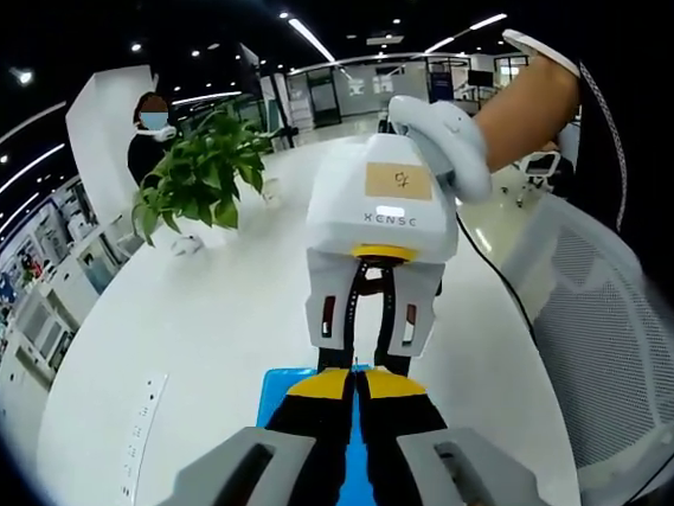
Q1. Pixel <560, 300> is how far from pixel <477, 93> (centimetres)? Answer in JSON.
A1. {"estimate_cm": 534.9}

Q2. Pixel <533, 266> is how far from pixel <364, 452> (centimetres)? Answer in JSON.
A2. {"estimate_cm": 35.6}

Q3. Pixel <250, 66> is how far from pixel <436, 143> (centimetres)? Answer in JSON.
A3. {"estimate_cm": 182.6}

Q4. Compute the depth of pixel <283, 198> in camera coordinates. [centimetres] Answer in JSON.
A4. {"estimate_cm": 82.1}

Q5. Looking at this photo, what's the depth of pixel <560, 300> (centimetres)? Answer in JSON.
A5. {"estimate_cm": 25.5}

Q6. distance from camera to pixel <250, 66> (centimetres)? Answer in JSON.
A6. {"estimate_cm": 128.7}

Q7. How much more remote from the camera is pixel <477, 93> than pixel <436, 143> (centimetres)? Answer in JSON.
A7. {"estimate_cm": 358.6}

